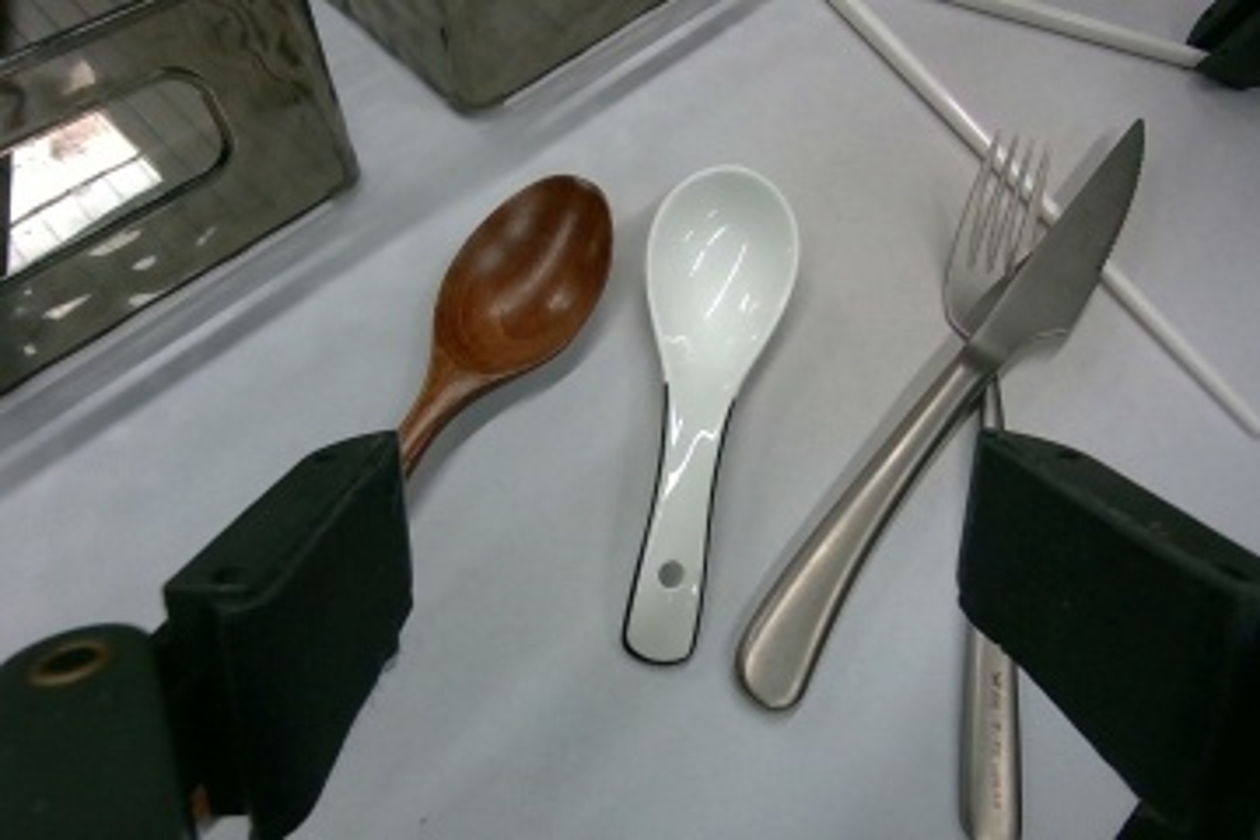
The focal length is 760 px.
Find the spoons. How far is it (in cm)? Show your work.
Location: (708, 351)
Edges: (655, 663), (737, 166)
Span in pixels = sqrt((737 - 655)^2 + (663 - 166)^2) = 504 px
Real span: about 13.6 cm
Distance = focal length * real span / span in pixels = 760 * 13.6 / 504 = 20.5 cm
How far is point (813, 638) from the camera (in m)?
0.18
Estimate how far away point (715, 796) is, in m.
0.17
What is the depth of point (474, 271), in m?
0.20
